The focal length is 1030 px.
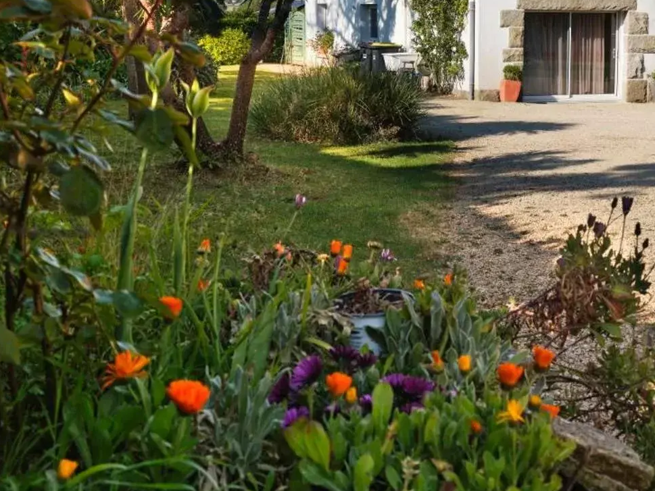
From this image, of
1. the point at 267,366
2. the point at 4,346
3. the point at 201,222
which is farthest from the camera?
the point at 201,222

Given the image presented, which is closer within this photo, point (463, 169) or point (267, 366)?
point (267, 366)

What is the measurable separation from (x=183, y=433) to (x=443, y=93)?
2241cm

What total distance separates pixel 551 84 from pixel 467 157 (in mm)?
11986

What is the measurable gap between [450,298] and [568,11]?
70.7 ft

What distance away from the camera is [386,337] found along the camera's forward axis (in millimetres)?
3003

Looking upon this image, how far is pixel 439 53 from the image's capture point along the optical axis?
918 inches

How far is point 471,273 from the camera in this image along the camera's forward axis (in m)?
6.79

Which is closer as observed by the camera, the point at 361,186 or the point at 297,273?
the point at 297,273

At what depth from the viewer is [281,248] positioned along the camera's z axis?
3649 mm

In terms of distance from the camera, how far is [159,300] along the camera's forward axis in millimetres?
2785

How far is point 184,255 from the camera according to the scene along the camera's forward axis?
3.27 m

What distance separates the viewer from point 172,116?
2.24m

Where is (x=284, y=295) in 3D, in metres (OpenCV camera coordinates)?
(-0.12, 0.14, 3.13)

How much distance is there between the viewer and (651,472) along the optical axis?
2734mm

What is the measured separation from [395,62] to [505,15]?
141 inches

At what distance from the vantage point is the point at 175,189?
9.52m

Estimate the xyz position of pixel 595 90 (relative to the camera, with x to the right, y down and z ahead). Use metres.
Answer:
(6.49, -3.74, 24.36)

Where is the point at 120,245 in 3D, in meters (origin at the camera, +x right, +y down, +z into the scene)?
(-0.59, -0.01, 3.11)

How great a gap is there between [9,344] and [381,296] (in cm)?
168

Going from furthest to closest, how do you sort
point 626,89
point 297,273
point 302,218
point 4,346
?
point 626,89 > point 302,218 > point 297,273 > point 4,346

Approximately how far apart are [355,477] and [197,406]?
366mm

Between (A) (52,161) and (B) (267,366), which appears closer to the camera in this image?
(A) (52,161)
